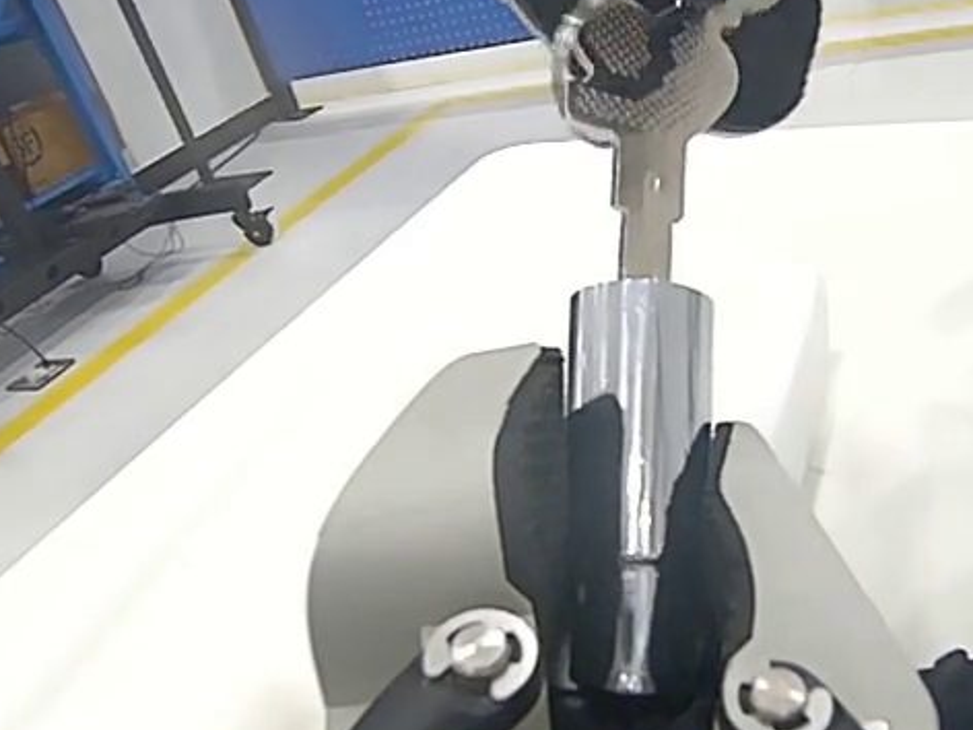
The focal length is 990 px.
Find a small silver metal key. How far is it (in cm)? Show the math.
Pixel: (635, 120)
Edge pixels: (597, 143), (735, 92)
Size in the image = √((735 − 597)² + (143 − 92)²) = 147 px
Physical size ≈ 2.0 cm
Depth = focal length × physical size / size in the image = 990 × 2.0 / 147 = 13.5 cm
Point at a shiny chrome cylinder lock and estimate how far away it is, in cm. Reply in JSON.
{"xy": [642, 372], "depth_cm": 12.3}
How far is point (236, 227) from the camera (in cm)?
267.4
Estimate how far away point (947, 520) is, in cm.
31.3
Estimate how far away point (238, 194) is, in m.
2.536
